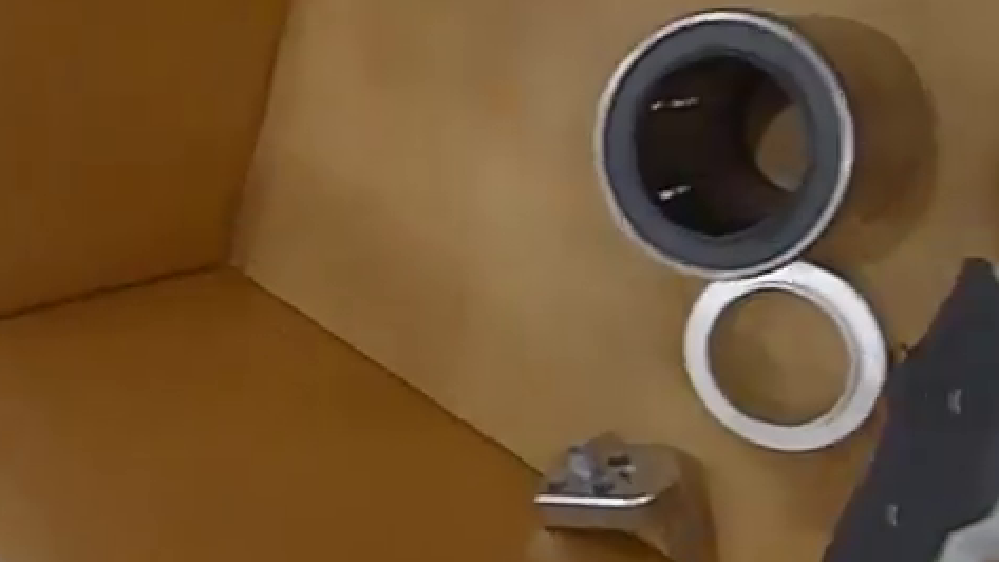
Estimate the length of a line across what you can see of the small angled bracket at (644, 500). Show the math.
Physical size ≈ 4.8 cm
Endpoints: (551, 467), (712, 525)
Size in the image = sqrt((712 - 551)^2 + (525 - 467)^2) = 171 px
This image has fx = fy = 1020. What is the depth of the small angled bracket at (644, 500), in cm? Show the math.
Depth = focal length * physical size / size in the image = 1020 * 4.8 / 171 = 28.6 cm
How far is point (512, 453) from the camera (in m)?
0.320
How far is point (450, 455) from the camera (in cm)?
31.2
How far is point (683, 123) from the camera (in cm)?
21.5
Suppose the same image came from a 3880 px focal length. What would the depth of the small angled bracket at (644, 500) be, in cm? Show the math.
Depth = focal length * physical size / size in the image = 3880 * 4.8 / 171 = 108.9 cm
